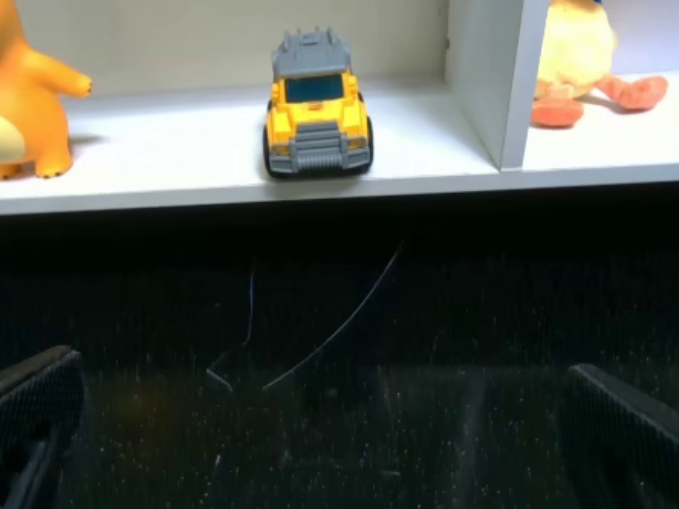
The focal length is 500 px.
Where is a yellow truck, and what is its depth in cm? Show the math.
Position in the image: (318, 104)
Edges: (267, 105), (362, 99)
Size in the image = √((362 - 267)² + (105 - 99)²) = 95 px
Real size ≈ 5.3 cm
Distance from the camera = focal length · real size / size in the image = 500 · 5.3 / 95 = 27.9 cm
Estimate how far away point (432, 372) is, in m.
0.285
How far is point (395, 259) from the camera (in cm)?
37.8
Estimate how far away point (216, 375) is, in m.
0.298
